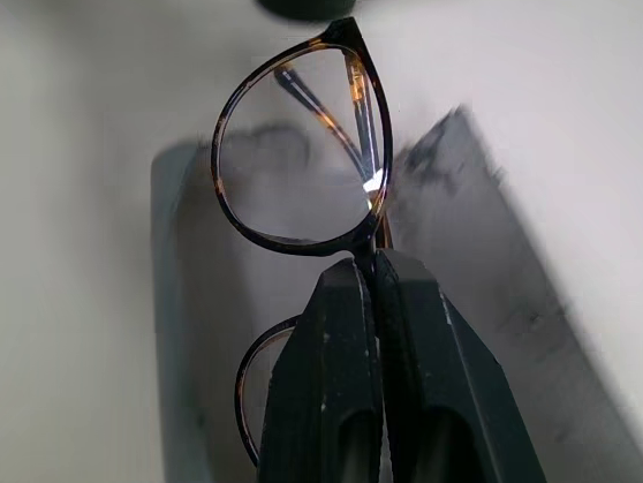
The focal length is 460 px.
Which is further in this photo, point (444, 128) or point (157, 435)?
point (444, 128)

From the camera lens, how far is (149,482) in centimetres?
12.2

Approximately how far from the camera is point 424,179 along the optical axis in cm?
18.5

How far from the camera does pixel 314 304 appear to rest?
0.08 m

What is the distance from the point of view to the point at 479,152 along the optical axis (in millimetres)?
195

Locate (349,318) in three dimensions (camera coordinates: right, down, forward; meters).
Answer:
(0.004, 0.012, 0.071)

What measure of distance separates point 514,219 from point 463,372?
0.13 metres

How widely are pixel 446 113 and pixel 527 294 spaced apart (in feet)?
0.30

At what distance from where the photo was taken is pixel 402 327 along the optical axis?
69 mm

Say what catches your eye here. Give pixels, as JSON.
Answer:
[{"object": "glasses", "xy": [302, 160]}, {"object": "case", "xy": [498, 310]}]

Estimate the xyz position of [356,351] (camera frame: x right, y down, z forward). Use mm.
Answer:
(5, 16, 65)

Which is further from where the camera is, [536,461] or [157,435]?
[157,435]

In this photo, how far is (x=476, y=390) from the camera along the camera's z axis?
62 millimetres

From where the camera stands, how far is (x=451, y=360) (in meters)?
0.06

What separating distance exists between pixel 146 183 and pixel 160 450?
0.304 feet

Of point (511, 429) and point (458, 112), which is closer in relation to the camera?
point (511, 429)

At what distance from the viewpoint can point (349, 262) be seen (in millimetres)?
92

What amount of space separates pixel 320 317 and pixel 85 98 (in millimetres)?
173
